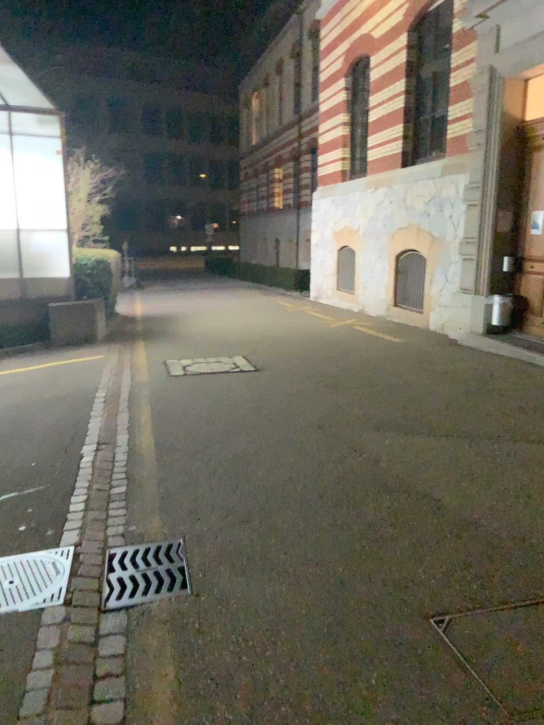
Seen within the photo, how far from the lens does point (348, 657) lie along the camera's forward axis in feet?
7.22

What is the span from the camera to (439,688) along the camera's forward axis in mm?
2043

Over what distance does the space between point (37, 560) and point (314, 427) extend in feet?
8.45

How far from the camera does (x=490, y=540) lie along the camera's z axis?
9.87ft

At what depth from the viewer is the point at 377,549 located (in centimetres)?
296

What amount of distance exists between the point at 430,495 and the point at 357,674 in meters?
1.60

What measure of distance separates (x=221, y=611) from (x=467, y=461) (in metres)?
2.22

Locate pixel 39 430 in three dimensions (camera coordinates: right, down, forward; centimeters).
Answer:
(-187, 61, 488)

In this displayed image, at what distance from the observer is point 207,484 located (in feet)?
12.6

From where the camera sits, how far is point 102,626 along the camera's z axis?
2.44 m

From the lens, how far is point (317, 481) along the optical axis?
3.83 m

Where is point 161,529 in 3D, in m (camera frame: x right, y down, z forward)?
(-0.59, 0.94, 3.25)

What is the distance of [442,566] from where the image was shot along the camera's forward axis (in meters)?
2.79

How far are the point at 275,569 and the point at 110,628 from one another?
772 millimetres

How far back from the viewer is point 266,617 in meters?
2.45

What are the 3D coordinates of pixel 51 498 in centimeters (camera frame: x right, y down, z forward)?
(-132, 87, 364)
